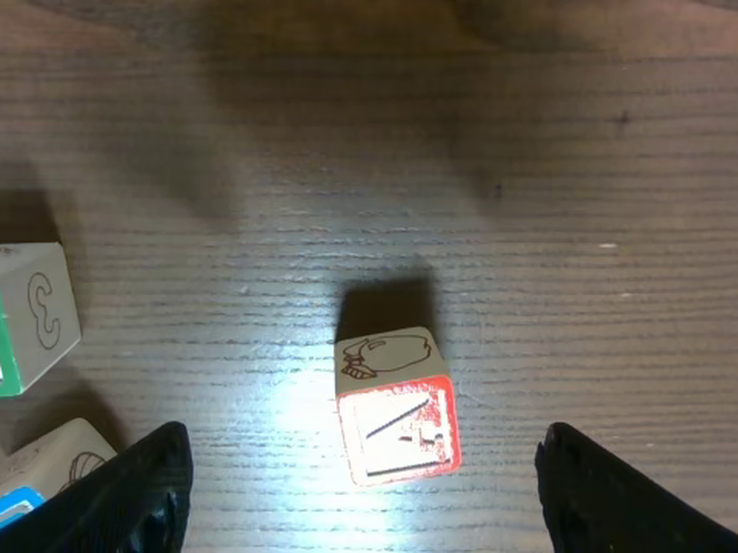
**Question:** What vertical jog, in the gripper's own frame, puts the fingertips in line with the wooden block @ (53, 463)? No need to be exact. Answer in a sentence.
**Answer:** That's 0.03 m down, gripper frame.

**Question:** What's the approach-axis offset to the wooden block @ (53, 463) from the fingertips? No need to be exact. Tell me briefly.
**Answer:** Around 0.03 m forward.

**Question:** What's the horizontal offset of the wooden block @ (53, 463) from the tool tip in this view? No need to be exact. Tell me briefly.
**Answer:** Probably 0.08 m to the left.

